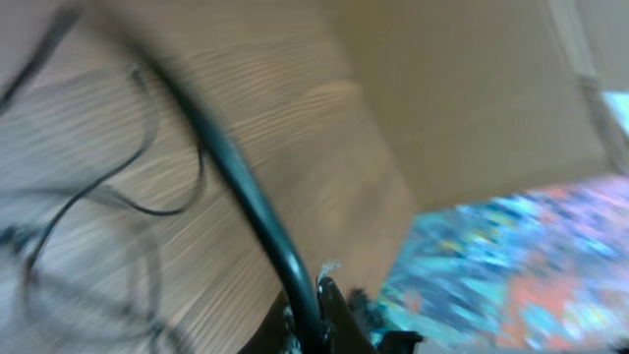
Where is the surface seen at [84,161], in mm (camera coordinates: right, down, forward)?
(-241, -16, 329)

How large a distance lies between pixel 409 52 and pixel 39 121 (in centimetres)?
70.5

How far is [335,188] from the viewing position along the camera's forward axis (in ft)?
2.12

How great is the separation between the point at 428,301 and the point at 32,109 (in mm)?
1106

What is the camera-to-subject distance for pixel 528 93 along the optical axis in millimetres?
669

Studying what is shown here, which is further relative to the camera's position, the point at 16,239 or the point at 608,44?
the point at 608,44

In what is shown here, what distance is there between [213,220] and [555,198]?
2.520ft

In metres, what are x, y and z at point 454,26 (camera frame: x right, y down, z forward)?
(0.300, -0.327, 0.686)

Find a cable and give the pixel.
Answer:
(247, 198)

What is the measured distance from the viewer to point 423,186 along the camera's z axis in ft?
2.89

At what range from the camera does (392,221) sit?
781 millimetres

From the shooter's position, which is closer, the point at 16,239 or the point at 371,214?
the point at 16,239

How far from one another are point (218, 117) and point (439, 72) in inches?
20.82

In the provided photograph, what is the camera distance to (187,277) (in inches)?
14.78

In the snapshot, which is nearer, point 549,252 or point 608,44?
point 608,44

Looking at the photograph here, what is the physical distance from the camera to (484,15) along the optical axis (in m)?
0.65

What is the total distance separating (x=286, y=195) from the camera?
0.54 metres

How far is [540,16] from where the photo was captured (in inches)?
23.98
